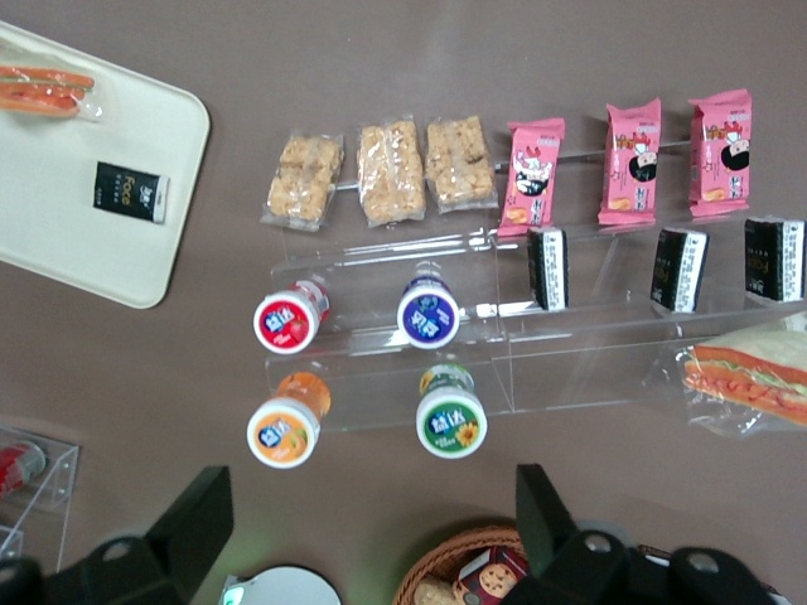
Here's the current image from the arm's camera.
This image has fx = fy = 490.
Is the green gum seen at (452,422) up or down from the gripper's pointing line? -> Down
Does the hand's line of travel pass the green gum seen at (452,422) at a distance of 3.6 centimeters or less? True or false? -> False
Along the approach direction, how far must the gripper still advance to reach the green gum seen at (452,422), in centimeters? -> 21.6 centimeters
